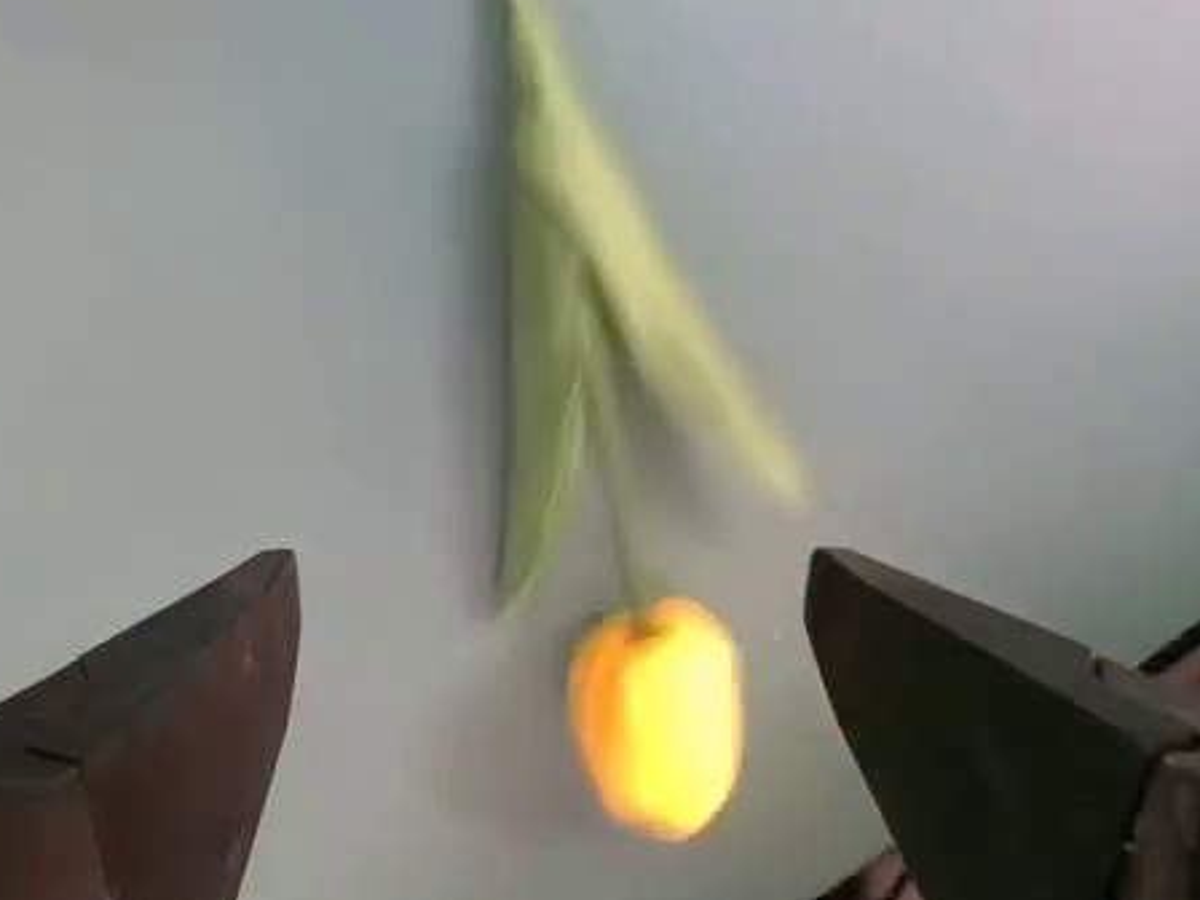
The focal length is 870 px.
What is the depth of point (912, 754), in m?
0.085
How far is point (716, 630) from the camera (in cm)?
17.5
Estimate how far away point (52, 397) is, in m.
0.160
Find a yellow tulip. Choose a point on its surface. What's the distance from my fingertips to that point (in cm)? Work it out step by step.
Where the fingertips would meet: at (574, 583), depth ≈ 10.9 cm
Yellow tulip: at (654, 668), depth ≈ 16.7 cm
Forward = object depth - fingertip depth = 16.7 - 10.9 = 5.8 cm
Right of the fingertips ≈ 2.1 cm
Down from the fingertips ≈ 2.6 cm
Distance = √(forward² + right² + down²) = √(5.8² + 2.1² + 2.6²) = 6.7 cm
